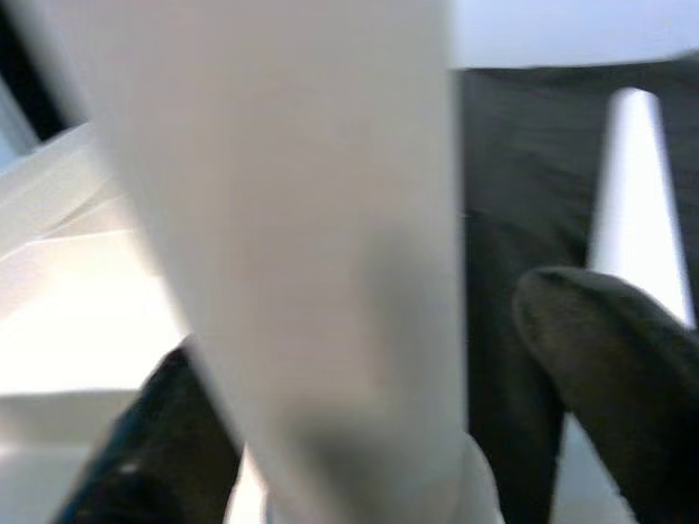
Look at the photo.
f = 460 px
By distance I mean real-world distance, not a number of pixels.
1. How far from the spot at <207, 397> is the spot at <161, 367>?
Roughly 11mm
2. I'd like the distance from the camera to the spot at <690, 346>.
Roughly 68mm
3. Estimate the camera's range to the spot at <207, 397>.
Roughly 75mm
4. Tell me the distance from the camera to the spot at <564, 396>.
Roughly 90mm
